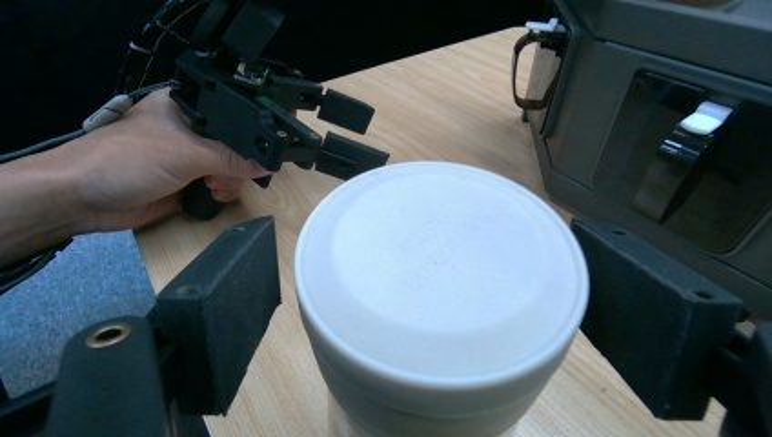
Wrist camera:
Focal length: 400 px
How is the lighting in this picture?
The table and the objects on it are lit well enough to see clearly, while the background at the top left is very dark.
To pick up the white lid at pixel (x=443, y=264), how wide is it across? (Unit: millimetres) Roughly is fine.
42 millimeters
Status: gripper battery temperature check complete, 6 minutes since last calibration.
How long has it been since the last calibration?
6 minutes
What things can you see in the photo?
A white round-topped container, black gripper jaws, a hand holding a black gripper device, cables, a wooden table and a dark grey box-like object with a handle.
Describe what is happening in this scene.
A pale, round-topped container sits between two black gripper jaws above a light wooden table. On the left, a person's hand holds another black gripper device with cables attached. A dark grey appliance or box with a handle stands on the right.
